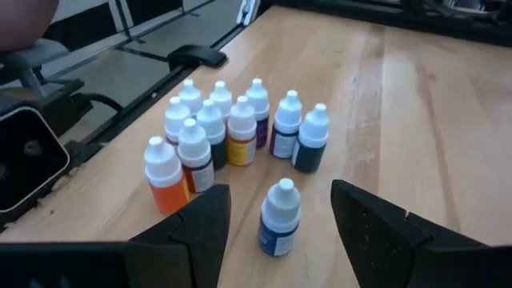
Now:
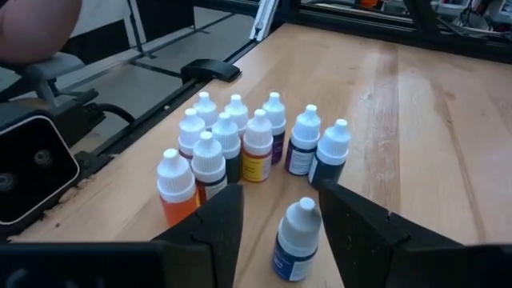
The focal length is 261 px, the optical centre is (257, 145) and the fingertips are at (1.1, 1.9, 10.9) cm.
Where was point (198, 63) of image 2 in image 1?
[184, 49]
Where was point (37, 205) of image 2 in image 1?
[29, 194]
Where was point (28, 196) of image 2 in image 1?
[21, 185]
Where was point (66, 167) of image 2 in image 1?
[56, 157]
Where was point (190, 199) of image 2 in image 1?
[177, 183]
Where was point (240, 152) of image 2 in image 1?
[225, 137]
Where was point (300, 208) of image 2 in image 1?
[280, 187]
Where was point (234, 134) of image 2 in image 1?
[218, 120]
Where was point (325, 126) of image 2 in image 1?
[306, 110]
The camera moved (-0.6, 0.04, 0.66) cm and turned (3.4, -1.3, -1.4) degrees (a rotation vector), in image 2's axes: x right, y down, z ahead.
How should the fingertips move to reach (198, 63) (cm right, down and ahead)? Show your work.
Same point in image 1: (184, 49)
Lens distortion: small
Without the rotation = (184, 49) rotated by (-3.4, 1.3, 1.4) degrees = (194, 65)
Disparity in x = 194 - 198 = -4 px, too small to triangulate
Depth by eye ≈ 28.3 cm
Right of the camera = (x - centre x) * depth / focal length = (198 - 257) * 28.3 / 261 = -6.4 cm
Down from the camera = (y - centre y) * depth / focal length = (63 - 145) * 28.3 / 261 = -8.9 cm
Offset = (right, down, depth) - fingertips = (-6.4, -8.9, 28.3) - (1.1, 1.9, 10.9) = (-7.5, -10.8, 17.4) cm
Between the fingers? no
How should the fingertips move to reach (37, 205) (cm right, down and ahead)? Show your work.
Same point in image 1: (29, 194)
Lens distortion: small
Without the rotation = (29, 194) rotated by (-3.4, 1.3, 1.4) degrees = (35, 204)
Disparity in x = 35 - 37 = -2 px, too small to triangulate
Depth by eye ≈ 13.2 cm
Right of the camera ≈ -11.3 cm
Down from the camera ≈ 3.1 cm
Offset = (right, down, depth) - fingertips = (-11.3, 3.1, 13.2) - (1.1, 1.9, 10.9) = (-12.4, 1.2, 2.3) cm
Between the fingers? no
